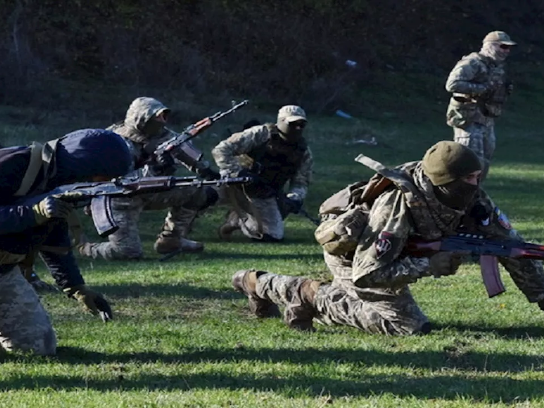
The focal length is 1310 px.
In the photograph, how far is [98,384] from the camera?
7055 millimetres

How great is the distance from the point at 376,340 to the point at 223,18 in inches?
1095

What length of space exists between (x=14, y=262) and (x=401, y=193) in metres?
2.42

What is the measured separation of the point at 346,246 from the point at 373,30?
32.1 m

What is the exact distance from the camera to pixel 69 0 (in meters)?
34.2

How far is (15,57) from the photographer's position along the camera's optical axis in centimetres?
2935

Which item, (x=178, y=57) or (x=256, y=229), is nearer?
(x=256, y=229)

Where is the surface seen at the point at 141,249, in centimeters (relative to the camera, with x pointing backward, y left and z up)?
(-1395, 139, -49)

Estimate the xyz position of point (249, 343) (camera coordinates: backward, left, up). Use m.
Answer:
(-8.39, 0.14, -0.89)

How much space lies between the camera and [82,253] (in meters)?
13.9

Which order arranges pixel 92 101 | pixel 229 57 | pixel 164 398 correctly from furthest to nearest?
pixel 229 57 > pixel 92 101 > pixel 164 398

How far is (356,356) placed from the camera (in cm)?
789

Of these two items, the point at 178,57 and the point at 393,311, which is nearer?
the point at 393,311

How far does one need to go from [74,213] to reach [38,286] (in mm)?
3853

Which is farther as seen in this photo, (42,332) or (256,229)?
(256,229)

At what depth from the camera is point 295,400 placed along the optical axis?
21.6 ft

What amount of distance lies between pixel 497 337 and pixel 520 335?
17cm

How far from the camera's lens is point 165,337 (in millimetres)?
8695

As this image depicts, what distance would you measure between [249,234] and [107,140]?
8.00 metres

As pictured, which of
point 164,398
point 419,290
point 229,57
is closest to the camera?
point 164,398

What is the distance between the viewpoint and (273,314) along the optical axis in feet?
31.5

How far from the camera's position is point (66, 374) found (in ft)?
24.0

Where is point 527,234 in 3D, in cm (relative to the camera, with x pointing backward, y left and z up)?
(-1541, -300, -36)
